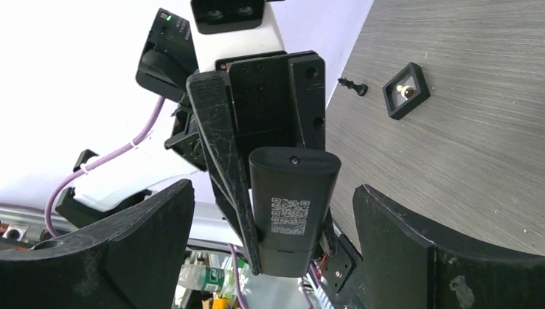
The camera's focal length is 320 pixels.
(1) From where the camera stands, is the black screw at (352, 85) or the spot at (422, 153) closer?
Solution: the spot at (422, 153)
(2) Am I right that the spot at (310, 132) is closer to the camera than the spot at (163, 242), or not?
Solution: nope
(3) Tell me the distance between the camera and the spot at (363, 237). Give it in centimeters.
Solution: 12.9 cm
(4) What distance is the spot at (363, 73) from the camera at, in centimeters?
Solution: 66.1 cm
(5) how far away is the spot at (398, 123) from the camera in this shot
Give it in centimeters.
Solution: 52.4 cm
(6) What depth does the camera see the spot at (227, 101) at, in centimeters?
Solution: 19.3 cm
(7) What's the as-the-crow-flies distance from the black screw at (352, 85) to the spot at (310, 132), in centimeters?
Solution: 46.1 cm
